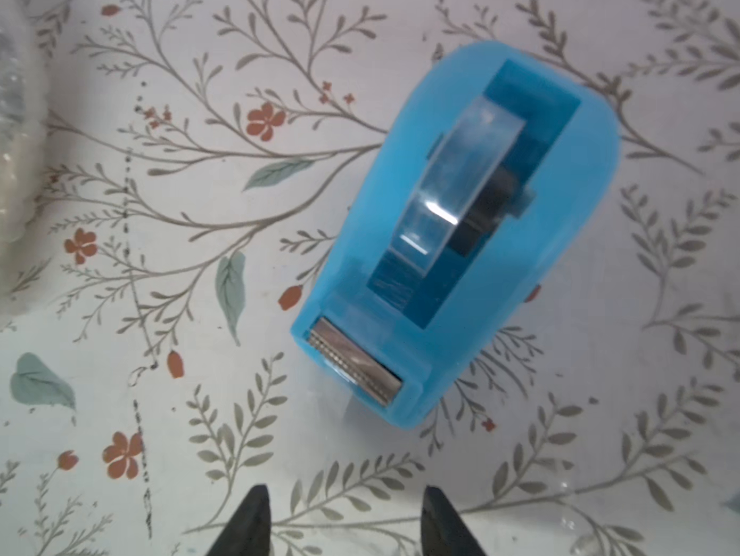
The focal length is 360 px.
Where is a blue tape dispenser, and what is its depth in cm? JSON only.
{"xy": [489, 177], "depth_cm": 7.7}
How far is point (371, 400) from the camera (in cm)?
9.1
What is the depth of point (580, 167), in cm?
8.4
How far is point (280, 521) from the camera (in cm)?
12.5
